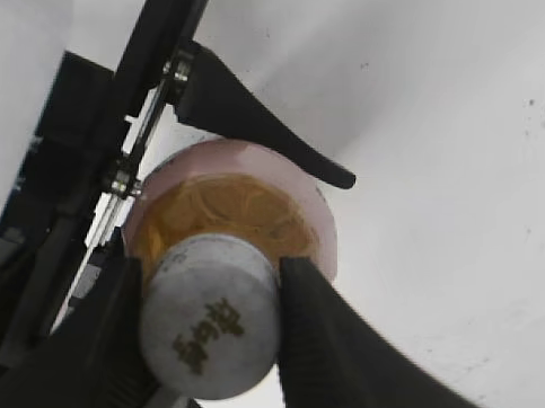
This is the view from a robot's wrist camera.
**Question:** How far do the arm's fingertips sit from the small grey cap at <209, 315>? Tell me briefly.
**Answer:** Straight-line range from the fingertips to the small grey cap at <209, 315>: 1.6 cm.

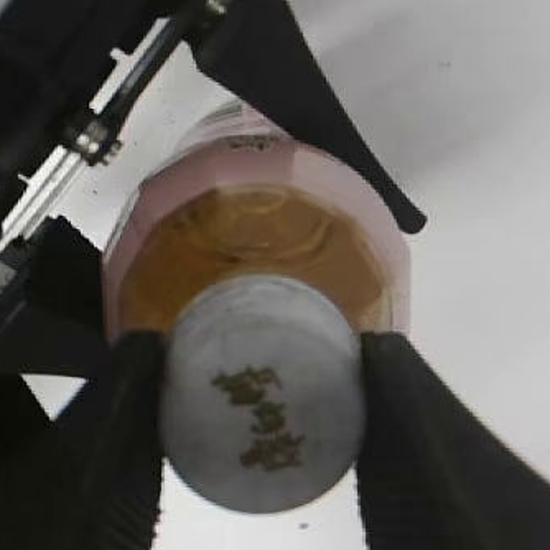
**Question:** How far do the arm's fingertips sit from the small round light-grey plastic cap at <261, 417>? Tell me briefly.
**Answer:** Straight-line range from the fingertips to the small round light-grey plastic cap at <261, 417>: 1.1 cm.

